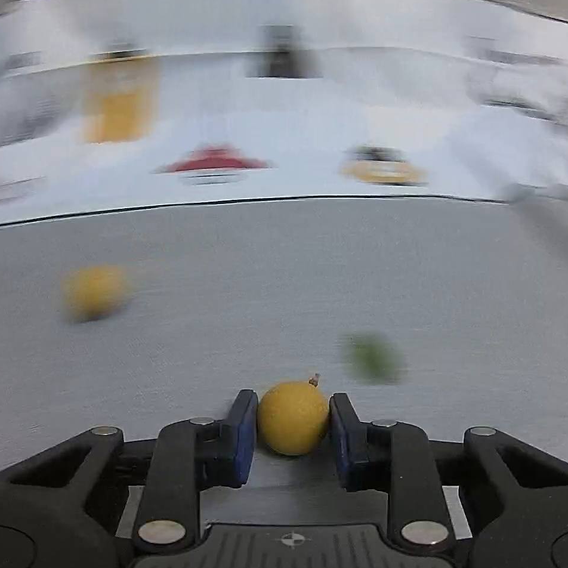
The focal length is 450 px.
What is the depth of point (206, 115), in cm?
40.5
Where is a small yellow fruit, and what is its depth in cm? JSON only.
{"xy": [293, 408], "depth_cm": 12.7}
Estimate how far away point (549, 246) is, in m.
0.263
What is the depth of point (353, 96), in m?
0.425
